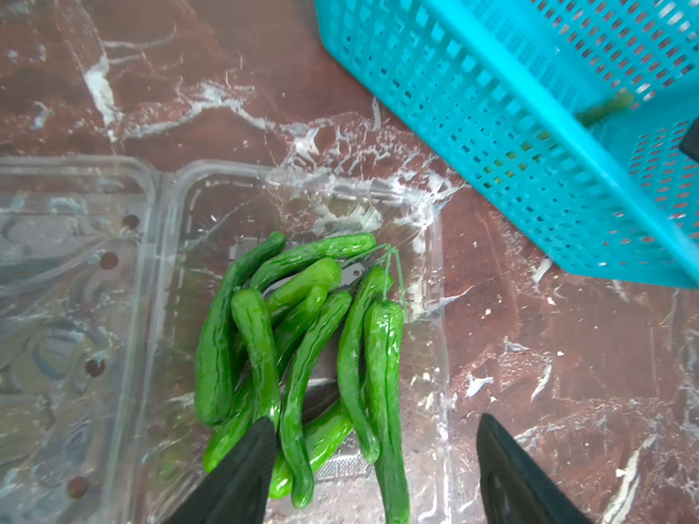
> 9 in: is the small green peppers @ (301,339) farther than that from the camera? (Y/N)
N
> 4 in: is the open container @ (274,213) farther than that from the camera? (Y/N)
Y
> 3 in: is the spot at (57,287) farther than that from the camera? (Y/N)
Y
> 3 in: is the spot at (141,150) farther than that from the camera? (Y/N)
Y
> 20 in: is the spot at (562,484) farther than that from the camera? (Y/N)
N
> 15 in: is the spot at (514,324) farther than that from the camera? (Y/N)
N
